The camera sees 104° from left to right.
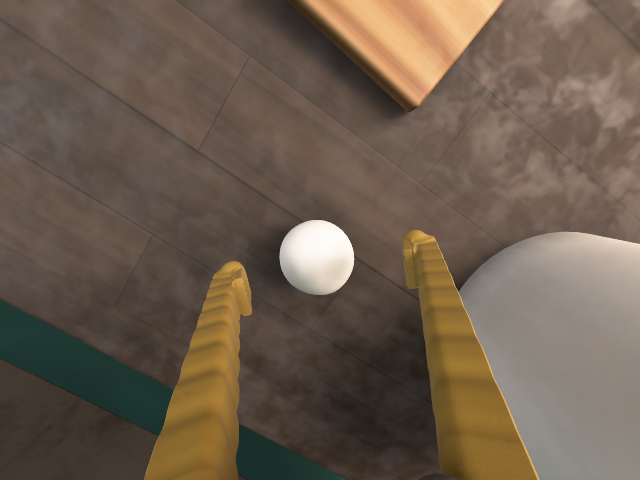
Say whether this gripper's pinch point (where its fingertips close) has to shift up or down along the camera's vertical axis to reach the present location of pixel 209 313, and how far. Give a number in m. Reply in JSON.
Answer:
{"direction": "down", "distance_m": 0.019}

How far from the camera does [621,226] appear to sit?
0.34m

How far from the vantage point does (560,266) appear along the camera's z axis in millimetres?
271

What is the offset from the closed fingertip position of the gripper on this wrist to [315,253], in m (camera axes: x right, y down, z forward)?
(-0.009, -0.010, 0.029)

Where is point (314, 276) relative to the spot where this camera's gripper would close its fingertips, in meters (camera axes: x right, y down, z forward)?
(-0.010, 0.014, 0.031)

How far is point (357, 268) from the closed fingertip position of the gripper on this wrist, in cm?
13.3

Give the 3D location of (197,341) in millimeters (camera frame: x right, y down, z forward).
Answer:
(-59, 49, 120)

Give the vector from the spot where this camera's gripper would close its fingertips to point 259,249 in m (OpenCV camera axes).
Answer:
(-0.088, -0.011, 0.117)

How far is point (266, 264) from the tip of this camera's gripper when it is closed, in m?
0.15

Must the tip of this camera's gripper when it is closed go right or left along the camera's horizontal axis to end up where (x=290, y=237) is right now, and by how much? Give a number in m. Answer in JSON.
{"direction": "left", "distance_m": 0.037}

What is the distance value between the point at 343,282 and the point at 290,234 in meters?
0.08

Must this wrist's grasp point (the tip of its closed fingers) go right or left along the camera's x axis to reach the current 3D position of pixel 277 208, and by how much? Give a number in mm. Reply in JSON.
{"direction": "left", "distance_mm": 61}

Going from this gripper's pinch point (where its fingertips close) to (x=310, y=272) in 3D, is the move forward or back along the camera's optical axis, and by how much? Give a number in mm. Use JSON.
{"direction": "forward", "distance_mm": 30}

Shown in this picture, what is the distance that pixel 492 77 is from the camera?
0.30 m

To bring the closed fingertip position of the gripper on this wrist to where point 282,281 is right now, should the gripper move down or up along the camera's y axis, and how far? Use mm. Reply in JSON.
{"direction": "down", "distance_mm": 35}

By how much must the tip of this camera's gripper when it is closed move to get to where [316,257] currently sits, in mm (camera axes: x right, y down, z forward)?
(-8, -6, 28)

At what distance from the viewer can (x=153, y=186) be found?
0.33 metres

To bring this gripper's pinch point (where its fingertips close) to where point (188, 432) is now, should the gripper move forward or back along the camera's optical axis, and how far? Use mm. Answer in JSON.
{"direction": "back", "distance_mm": 159}

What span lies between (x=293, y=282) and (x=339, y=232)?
77 millimetres

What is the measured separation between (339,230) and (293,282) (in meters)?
0.08
